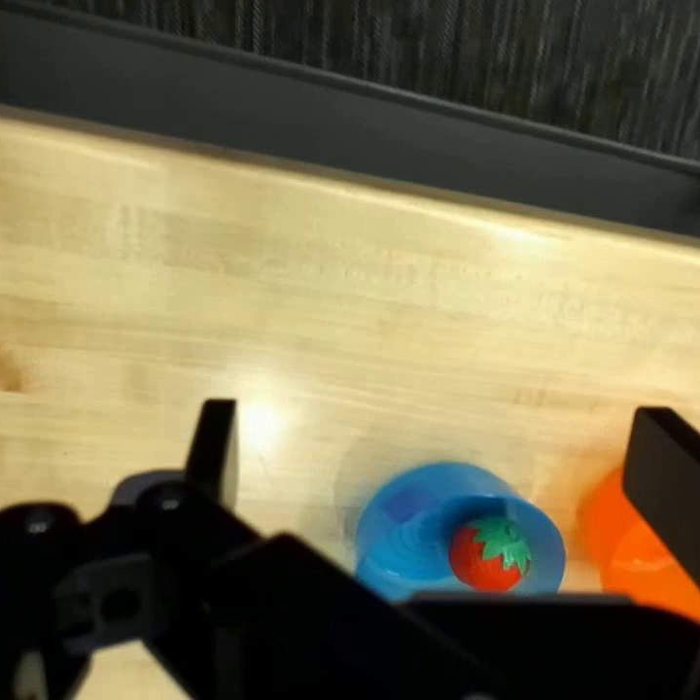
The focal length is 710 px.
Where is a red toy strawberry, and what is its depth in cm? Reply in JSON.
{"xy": [487, 552], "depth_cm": 39.1}
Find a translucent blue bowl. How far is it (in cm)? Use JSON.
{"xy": [444, 494], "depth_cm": 37.9}
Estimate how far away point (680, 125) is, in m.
1.389
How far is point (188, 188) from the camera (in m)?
0.320
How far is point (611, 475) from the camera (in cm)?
42.3
